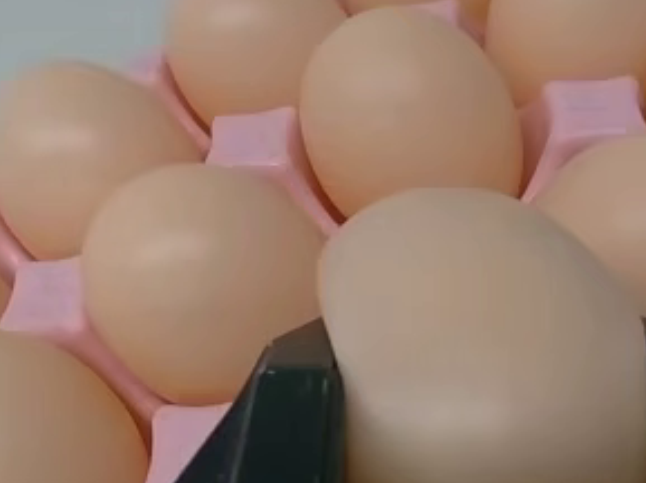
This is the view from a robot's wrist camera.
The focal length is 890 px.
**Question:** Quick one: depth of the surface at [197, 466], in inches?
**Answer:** Somewhere near 2.9in.

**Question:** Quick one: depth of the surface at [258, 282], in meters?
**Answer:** 0.137m or so.

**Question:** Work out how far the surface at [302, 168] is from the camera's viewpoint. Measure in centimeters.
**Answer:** It's roughly 16.3cm from the lens.

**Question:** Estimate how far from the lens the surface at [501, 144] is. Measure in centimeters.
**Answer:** 15.8cm or so.

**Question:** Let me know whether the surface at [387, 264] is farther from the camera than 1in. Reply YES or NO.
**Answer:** YES

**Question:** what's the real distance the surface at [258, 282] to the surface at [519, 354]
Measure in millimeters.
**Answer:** Somewhere around 64mm.

